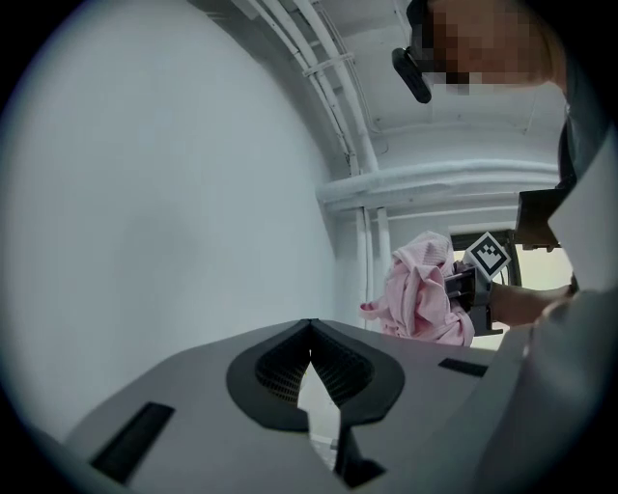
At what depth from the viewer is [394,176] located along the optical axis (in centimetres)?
94.6

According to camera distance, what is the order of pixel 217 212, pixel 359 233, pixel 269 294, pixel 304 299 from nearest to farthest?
1. pixel 217 212
2. pixel 269 294
3. pixel 304 299
4. pixel 359 233

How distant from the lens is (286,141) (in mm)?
857

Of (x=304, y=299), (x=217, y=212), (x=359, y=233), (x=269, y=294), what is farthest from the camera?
(x=359, y=233)

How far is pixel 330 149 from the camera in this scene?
1.723 meters

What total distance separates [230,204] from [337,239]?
1248 mm

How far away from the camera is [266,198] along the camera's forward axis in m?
0.701

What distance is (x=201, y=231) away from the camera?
41.6 centimetres

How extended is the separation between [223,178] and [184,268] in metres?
0.358

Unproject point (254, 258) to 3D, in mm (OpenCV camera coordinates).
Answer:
(-245, 45, 615)

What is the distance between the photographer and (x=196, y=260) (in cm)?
39.6

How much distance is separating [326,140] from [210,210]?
1819mm

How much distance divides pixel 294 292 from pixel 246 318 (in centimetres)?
35.3

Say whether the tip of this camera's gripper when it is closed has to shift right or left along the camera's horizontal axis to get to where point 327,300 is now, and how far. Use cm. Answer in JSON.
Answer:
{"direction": "right", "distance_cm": 15.6}

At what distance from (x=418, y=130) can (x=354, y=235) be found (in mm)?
1631

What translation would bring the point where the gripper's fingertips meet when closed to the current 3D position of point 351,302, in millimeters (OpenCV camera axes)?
(443, 538, 1377)

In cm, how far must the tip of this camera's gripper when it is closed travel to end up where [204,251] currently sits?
47.9

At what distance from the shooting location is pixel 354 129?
1445 mm

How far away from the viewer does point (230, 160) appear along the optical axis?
50.8 centimetres

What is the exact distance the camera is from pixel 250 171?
60.7cm

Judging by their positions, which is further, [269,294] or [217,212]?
[269,294]

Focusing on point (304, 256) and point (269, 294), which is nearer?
point (269, 294)

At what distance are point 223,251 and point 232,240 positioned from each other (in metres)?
0.055

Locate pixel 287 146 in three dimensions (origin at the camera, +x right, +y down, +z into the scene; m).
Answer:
(-0.155, -0.691, 0.864)

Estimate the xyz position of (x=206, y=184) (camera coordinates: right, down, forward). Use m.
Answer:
(-0.367, -0.224, 0.427)

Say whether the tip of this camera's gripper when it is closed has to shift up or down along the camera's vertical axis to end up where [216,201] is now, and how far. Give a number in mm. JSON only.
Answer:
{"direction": "up", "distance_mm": 225}

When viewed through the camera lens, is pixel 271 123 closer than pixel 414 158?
Yes
